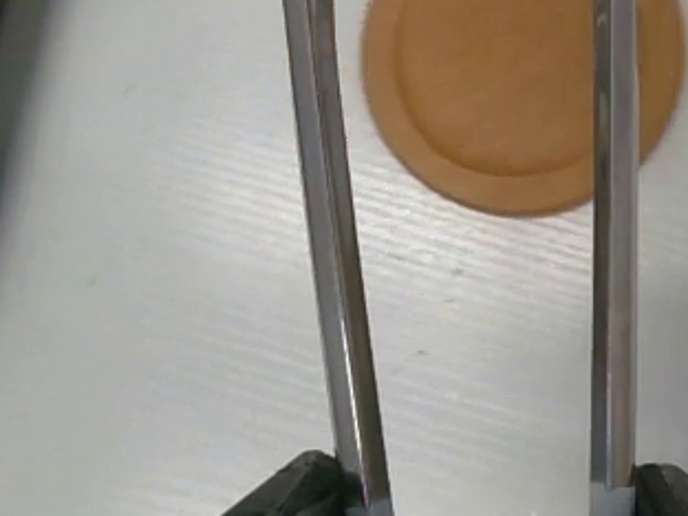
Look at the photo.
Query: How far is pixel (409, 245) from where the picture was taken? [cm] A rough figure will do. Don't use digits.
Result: twenty-eight centimetres
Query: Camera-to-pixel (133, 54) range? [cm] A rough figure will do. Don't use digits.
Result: thirty centimetres
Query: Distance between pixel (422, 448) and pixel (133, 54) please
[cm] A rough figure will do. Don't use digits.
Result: fifteen centimetres
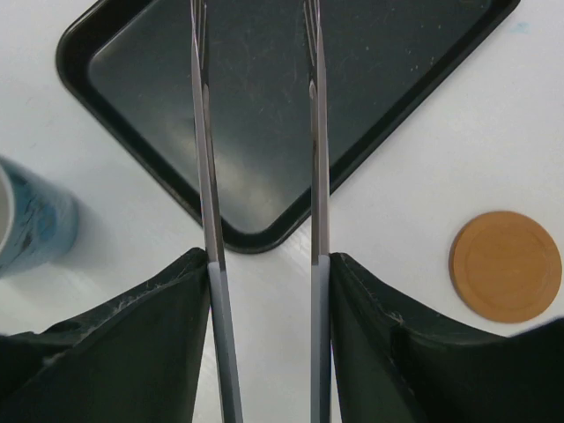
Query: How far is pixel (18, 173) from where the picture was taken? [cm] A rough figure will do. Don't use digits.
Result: twenty-two centimetres
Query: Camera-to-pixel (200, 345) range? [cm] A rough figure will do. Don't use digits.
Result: thirteen centimetres
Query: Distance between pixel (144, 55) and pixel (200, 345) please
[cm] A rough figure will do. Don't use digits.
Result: twenty-seven centimetres
